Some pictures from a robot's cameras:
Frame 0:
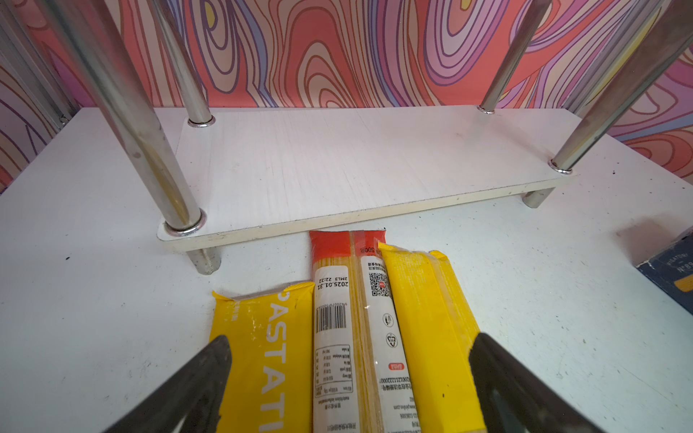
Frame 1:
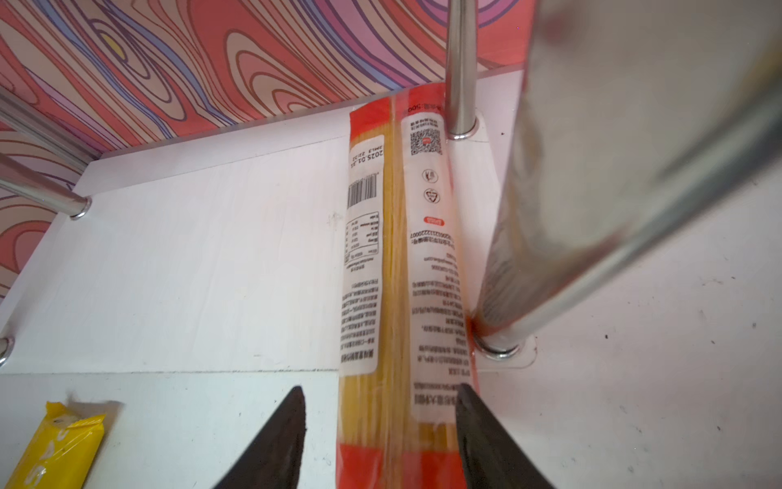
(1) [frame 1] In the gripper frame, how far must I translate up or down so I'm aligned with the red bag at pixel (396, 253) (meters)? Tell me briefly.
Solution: It's 0.010 m up.
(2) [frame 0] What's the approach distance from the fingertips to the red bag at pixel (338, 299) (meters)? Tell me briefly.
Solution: The red bag at pixel (338, 299) is 0.099 m ahead.
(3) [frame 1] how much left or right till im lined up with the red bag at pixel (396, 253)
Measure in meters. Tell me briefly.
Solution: Just about 0.014 m to the right.
